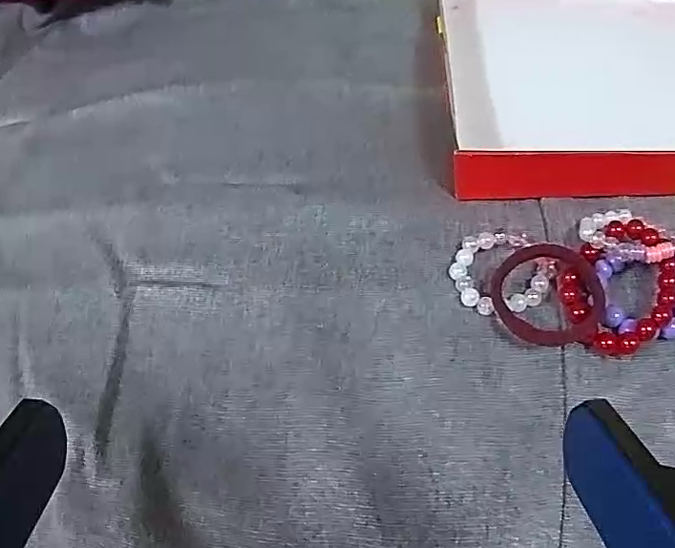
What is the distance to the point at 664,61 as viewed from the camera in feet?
1.130

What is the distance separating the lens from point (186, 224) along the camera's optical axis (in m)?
0.303

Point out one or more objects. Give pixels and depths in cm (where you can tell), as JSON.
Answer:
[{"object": "dark red bangle", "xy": [548, 293]}, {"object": "shallow red box", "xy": [661, 174], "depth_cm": 25.8}]

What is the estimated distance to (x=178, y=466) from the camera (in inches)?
8.73

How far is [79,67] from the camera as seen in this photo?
481 mm

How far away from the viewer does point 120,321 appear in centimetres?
26.9

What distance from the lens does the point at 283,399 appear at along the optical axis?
9.19 inches

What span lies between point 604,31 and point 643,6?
0.247 feet

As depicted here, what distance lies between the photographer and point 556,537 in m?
0.184

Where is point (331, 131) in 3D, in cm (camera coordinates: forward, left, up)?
(34.3, 0.3, 8.5)

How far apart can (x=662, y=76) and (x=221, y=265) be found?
1.001 feet

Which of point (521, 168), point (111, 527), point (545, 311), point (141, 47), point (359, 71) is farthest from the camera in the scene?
point (141, 47)

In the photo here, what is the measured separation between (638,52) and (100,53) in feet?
1.521

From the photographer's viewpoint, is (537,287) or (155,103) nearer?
(537,287)

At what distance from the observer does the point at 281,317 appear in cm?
25.7

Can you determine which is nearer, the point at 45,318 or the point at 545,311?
the point at 545,311

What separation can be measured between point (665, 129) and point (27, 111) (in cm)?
48.2

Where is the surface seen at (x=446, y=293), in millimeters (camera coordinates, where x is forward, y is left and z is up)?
(253, -47, -9)
